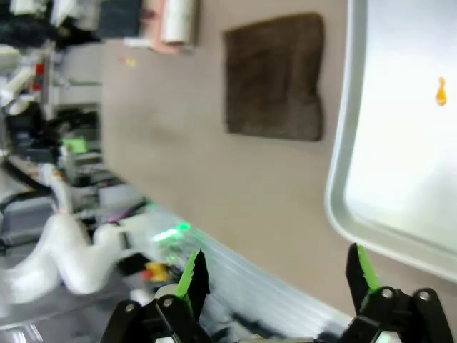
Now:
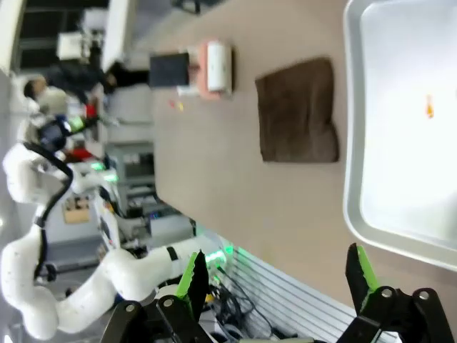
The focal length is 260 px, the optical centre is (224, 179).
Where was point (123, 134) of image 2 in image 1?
[75, 95]
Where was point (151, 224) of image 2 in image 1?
[100, 193]
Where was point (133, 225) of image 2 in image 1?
[82, 194]
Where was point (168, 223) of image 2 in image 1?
[118, 192]
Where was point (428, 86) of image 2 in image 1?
[442, 68]
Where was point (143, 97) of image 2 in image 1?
[97, 58]
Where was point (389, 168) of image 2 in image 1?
[385, 155]
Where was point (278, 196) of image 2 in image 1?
[242, 175]
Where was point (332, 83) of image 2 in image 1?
[321, 46]
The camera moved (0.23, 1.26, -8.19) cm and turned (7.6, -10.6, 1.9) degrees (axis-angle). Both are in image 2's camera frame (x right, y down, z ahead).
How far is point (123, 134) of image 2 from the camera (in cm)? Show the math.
In image 1: (75, 95)
Lens distortion: too large to triangulate
Depth ≈ 320.6 cm
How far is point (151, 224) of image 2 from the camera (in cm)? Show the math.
In image 1: (100, 193)
Lens distortion: too large to triangulate
Depth ≈ 222.4 cm
